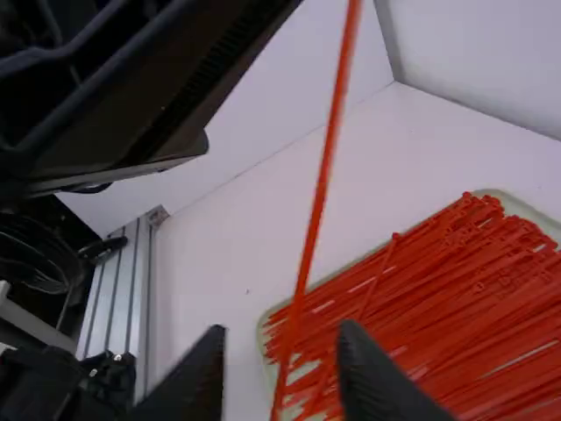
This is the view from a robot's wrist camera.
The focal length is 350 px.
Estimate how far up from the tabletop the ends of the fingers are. 29.1 centimeters
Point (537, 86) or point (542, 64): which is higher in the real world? Point (542, 64)
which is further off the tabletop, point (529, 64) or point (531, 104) Point (529, 64)
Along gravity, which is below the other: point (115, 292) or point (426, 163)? Point (426, 163)
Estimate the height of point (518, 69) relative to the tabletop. 7.3 centimeters
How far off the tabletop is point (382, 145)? 0.0 centimeters
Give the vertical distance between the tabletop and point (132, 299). 3.4 centimeters
